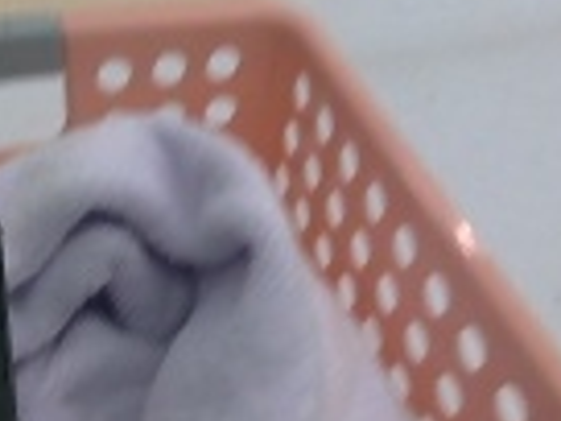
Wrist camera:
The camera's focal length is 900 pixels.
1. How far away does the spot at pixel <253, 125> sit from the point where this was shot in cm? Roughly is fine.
about 26 centimetres
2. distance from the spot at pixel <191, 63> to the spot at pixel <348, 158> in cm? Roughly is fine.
about 5 centimetres
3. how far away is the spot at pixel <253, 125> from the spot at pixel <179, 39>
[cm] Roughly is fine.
about 4 centimetres
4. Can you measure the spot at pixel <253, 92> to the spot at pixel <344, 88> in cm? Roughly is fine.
about 4 centimetres
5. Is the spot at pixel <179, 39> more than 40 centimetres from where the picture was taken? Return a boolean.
false
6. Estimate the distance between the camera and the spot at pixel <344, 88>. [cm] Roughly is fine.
about 22 centimetres
